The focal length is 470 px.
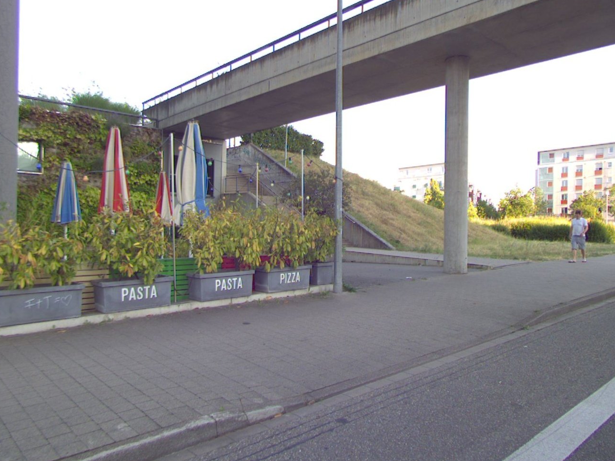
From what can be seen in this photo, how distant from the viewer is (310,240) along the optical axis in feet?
27.8

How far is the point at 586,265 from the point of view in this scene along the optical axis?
1431 cm

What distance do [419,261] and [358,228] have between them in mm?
6265

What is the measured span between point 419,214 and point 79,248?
24.5m

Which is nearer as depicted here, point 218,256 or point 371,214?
point 218,256

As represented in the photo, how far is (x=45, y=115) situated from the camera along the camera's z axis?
17971 mm

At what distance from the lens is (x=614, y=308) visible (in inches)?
322

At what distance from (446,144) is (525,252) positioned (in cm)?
794

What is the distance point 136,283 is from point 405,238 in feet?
55.0

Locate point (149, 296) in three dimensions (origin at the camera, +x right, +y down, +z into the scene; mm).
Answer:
(-2226, 896, 6613)

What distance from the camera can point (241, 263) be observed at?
8.24m

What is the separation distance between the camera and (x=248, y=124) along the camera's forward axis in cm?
2098

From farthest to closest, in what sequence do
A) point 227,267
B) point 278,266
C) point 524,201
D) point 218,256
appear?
point 524,201 > point 278,266 > point 227,267 > point 218,256

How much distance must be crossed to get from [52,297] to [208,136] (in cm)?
1858

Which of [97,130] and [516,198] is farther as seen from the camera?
[516,198]

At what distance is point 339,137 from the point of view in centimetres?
895

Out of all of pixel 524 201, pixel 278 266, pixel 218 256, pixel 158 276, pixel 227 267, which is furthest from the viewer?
pixel 524 201

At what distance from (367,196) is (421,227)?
3.62 metres

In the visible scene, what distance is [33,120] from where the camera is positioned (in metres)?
17.8

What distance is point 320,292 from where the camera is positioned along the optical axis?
8708mm

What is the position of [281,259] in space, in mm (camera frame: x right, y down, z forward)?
(-478, 516, 8710)

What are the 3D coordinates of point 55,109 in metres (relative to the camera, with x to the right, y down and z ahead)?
(-9.89, -4.58, 18.20)

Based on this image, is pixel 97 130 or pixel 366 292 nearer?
pixel 366 292
